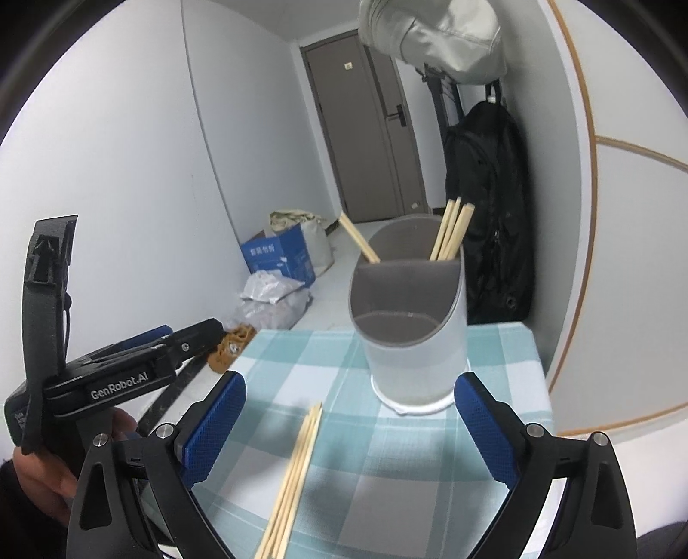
**how far past pixel (491, 118) is pixel (132, 279), depth-wise
I need it in millimeters. Format: JSON**
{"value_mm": 484}

**How far back from the lens is pixel (443, 207)? I need it in millimeters. Format: JSON**
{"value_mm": 2299}

**camera to pixel (308, 137) distance pls
I need it in millimeters. Format: JSON**
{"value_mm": 2130}

**Which has the larger distance to the camera, pixel (199, 298) or pixel (530, 334)? Format: JSON**
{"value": "pixel (199, 298)"}

**What's the z-distance of pixel (320, 106) from the camera? I need it in millimeters. Format: JSON**
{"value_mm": 2077}

**Estimate the true distance between pixel (491, 118) and pixel (320, 106). I need it in millimeters. Format: JSON**
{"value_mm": 2413}

